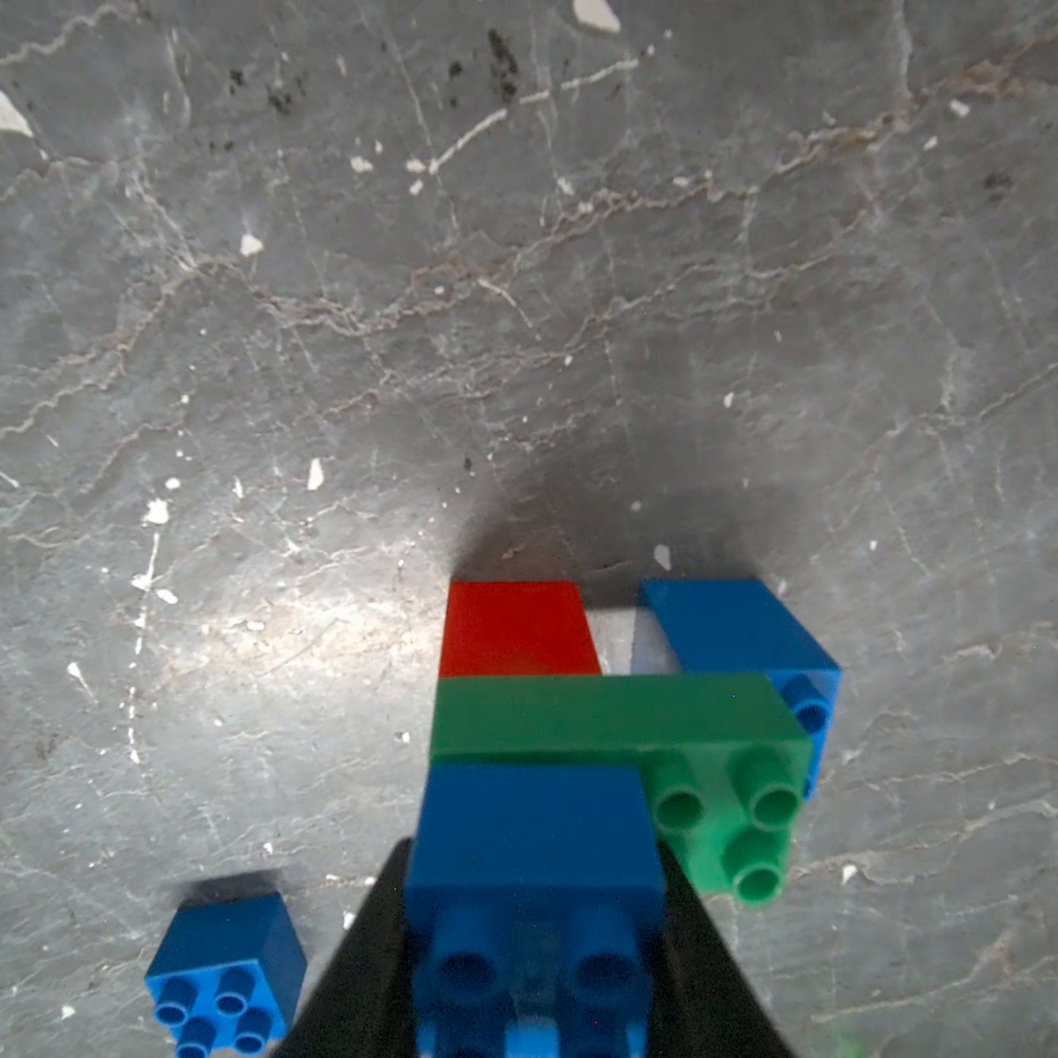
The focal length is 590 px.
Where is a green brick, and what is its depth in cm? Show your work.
Position in the image: (718, 747)
Edges: (433, 724), (802, 798)
Span in pixels = √((802 - 433)² + (798 - 724)²) = 376 px
Real span ≈ 6.0 cm
Depth = focal length · real span / span in pixels = 590 · 6.0 / 376 = 9.4 cm
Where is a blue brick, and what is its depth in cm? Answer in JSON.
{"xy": [224, 979], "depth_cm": 16.1}
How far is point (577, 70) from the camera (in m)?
0.11
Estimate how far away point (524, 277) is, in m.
0.12
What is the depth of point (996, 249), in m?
0.13
